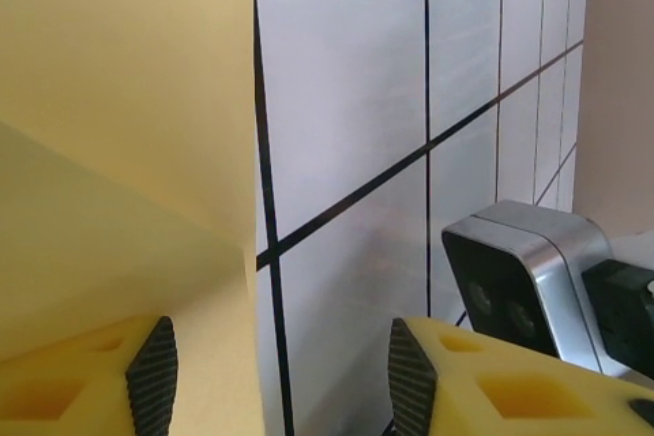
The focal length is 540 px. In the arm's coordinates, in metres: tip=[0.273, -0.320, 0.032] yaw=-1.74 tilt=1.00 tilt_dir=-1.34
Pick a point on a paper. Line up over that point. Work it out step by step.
Paper: pixel (47, 128)
Going straight down, the gripper lands at: (195, 311)
Gap right in the picture ~ -0.030 m
Gap up in the picture ~ 0.039 m
Picture right, in the arm's axes = (cos(yaw), sin(yaw)) = (cos(-1.74), sin(-1.74)) = (-0.168, -0.986)
Picture up, in the arm's axes = (-sin(yaw), cos(yaw)) = (0.986, -0.168)
Move = gap right * picture right + gap up * picture up = -0.030 * (-0.168, -0.986) + 0.039 * (0.986, -0.168) = (0.043, 0.023) m
Target = tip + move = (0.273, -0.320) + (0.043, 0.023) = (0.316, -0.297) m
Distance to move = sqrt(0.043**2 + 0.023**2) = 0.049 m
Already lined up (within 0.02 m)? 0.049 >= 0.02, so no
